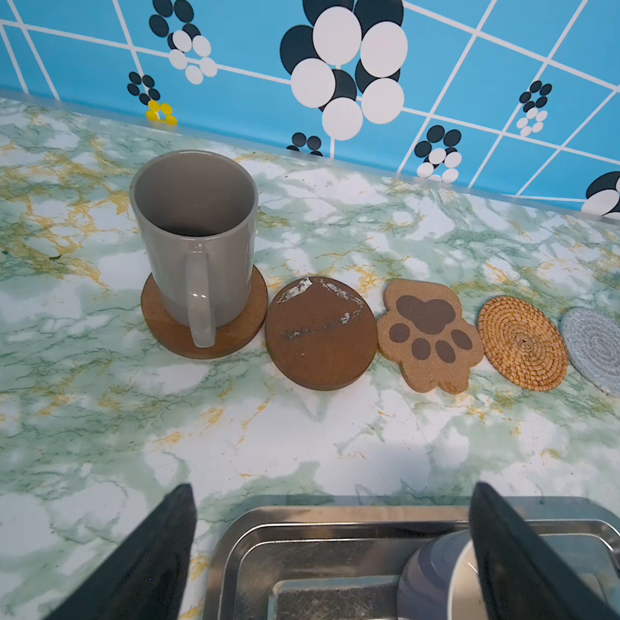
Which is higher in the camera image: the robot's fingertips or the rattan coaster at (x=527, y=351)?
the rattan coaster at (x=527, y=351)
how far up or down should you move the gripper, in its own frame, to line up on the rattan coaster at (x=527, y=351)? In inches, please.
5.4 in down
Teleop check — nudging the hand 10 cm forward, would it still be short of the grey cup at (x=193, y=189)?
yes
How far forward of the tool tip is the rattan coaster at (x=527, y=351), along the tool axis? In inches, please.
10.2 in
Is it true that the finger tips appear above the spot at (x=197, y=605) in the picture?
yes
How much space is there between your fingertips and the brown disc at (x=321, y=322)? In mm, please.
250 mm
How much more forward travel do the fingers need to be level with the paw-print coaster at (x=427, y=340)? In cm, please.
24.6 cm
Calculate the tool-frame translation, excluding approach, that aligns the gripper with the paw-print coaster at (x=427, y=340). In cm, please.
10.3 cm right, then 11.4 cm down
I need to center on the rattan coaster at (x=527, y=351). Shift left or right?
right
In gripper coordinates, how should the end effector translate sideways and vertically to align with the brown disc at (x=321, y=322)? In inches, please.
0.2 in left, then 3.4 in down
